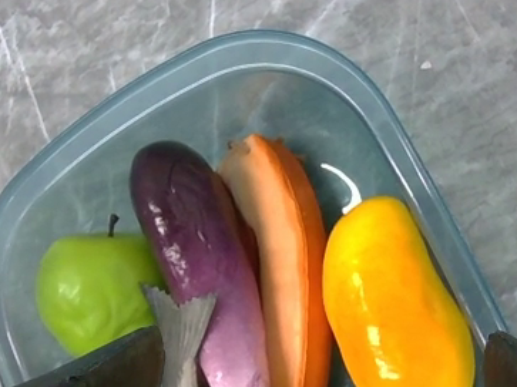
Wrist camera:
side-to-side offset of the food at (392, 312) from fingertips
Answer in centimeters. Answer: Right 2.9 centimeters
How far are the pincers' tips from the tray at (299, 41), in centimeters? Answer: 14.1 centimeters
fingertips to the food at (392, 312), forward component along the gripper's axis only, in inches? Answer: 2.7 inches
